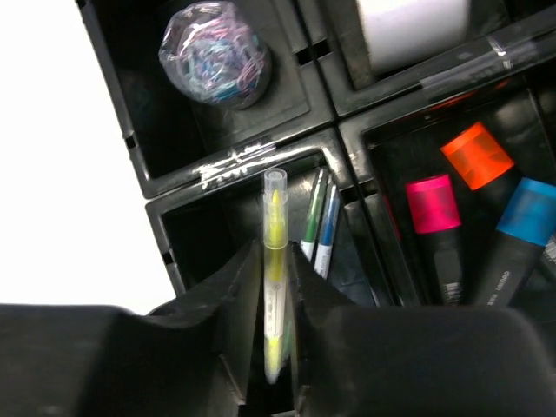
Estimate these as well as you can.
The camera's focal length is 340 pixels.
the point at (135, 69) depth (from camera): 0.218m
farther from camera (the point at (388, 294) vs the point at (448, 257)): the point at (448, 257)
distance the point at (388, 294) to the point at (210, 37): 0.181m
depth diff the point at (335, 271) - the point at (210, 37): 0.039m
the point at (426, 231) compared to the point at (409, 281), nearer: the point at (409, 281)
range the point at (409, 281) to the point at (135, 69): 0.207m
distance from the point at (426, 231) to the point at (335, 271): 0.070m
